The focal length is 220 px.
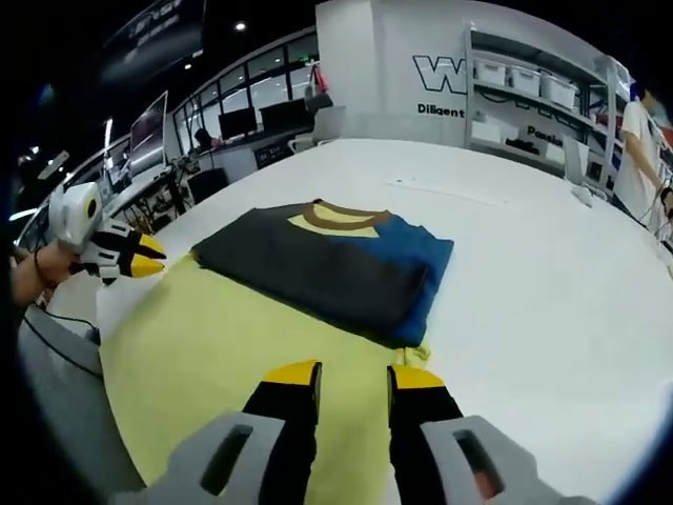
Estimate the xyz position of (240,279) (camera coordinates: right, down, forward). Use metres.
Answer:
(-0.125, 0.019, 0.233)

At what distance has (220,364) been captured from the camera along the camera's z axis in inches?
6.02

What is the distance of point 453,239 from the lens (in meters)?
0.269

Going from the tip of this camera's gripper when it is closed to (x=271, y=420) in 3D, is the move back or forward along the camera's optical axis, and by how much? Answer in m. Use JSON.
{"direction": "back", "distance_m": 0.076}

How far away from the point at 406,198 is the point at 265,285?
281 mm

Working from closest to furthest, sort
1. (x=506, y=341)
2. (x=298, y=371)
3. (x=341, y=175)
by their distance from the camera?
1. (x=298, y=371)
2. (x=506, y=341)
3. (x=341, y=175)

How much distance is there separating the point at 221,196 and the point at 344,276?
0.481 metres

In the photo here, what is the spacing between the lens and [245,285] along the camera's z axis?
22.9cm

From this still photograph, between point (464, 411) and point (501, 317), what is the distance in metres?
0.099

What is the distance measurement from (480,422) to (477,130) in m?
2.095

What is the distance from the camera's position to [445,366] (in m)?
0.143

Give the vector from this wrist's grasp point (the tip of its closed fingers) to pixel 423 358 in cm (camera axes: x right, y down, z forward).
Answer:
(4.4, 1.6, 2.2)

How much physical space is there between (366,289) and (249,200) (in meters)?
0.371

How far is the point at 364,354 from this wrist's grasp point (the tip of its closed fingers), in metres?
0.035

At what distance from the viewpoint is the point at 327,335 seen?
17.6cm

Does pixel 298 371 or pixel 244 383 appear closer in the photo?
pixel 298 371

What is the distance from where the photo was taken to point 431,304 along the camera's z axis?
17.9 cm

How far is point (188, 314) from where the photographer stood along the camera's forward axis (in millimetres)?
197

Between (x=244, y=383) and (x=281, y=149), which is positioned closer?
(x=244, y=383)

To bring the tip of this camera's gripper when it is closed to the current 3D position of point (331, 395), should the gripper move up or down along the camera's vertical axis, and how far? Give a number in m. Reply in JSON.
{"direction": "down", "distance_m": 0.037}

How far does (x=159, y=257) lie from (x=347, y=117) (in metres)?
2.576

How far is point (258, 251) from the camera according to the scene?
0.269 meters

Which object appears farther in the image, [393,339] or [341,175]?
[341,175]

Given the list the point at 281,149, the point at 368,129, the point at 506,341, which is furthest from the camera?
the point at 281,149

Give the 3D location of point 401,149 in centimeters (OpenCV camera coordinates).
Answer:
(18.9, -41.4, 72.4)

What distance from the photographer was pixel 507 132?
1415mm

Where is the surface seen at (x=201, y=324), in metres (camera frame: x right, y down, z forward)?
(-0.153, 0.064, 0.187)
